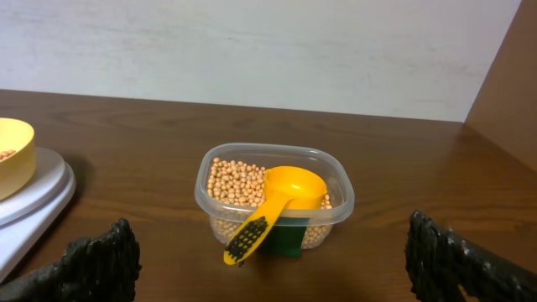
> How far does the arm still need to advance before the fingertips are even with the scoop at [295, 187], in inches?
About 7.1 inches
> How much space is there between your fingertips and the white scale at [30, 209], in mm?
About 292 millimeters
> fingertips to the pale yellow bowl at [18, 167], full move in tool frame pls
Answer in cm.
Left: 23.9 centimeters / down: 5.2 centimeters / forward: 15.5 centimeters
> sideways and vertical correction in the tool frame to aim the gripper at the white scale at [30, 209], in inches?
Left: 9.2 inches / down: 3.7 inches
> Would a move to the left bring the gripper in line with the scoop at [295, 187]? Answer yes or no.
No
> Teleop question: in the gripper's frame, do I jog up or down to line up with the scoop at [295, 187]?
Down
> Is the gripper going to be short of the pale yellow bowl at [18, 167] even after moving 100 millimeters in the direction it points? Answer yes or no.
Yes
